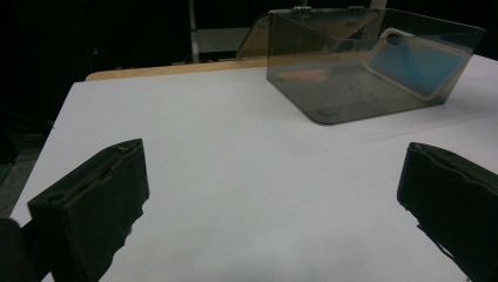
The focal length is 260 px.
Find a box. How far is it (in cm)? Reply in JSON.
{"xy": [365, 62], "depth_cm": 26.5}
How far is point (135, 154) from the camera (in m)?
0.080
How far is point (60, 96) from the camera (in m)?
1.142
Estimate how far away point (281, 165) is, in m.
0.244
